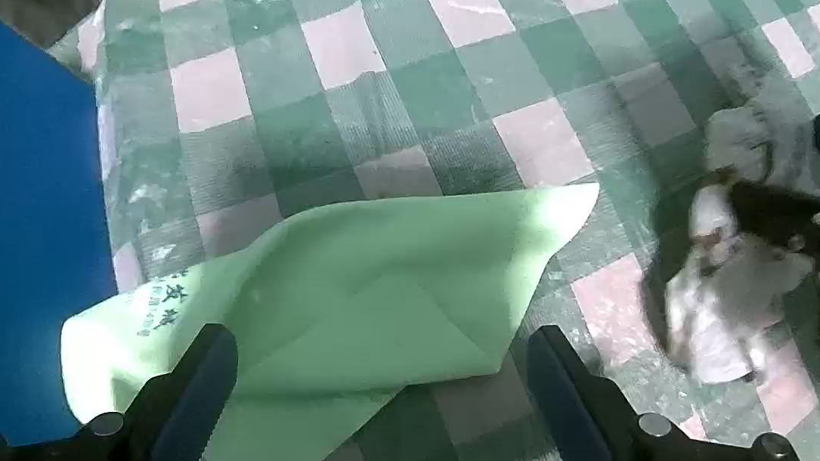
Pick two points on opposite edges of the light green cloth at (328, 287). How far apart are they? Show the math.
True span: about 6.8 cm
Endpoints: (296, 214), (382, 405)
Span in the image = sqrt((382 - 296)^2 + (405 - 214)^2) = 209 px
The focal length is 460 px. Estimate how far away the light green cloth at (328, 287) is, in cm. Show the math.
Distance = focal length * true span / span in the image = 460 * 6.8 / 209 = 15.0 cm
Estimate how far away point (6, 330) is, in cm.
9.3
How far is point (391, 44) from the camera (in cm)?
18.2
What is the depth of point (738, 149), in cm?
12.9
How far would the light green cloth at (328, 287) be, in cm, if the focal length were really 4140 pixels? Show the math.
Distance = focal length * true span / span in the image = 4140 * 6.8 / 209 = 134.7 cm
